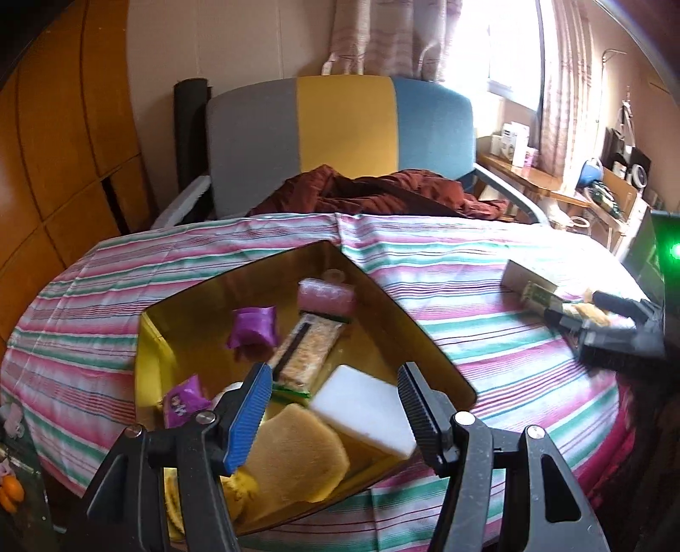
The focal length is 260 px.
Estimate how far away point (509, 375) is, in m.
0.241
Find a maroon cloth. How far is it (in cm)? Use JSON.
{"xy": [319, 190], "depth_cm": 61.2}
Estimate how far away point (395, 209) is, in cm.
58.7
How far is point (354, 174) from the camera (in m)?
0.924
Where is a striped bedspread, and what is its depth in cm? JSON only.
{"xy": [492, 328], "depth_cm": 29.5}
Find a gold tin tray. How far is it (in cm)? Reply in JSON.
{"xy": [185, 330], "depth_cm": 30.6}
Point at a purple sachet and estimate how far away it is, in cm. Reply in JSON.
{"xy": [253, 326], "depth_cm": 27.2}
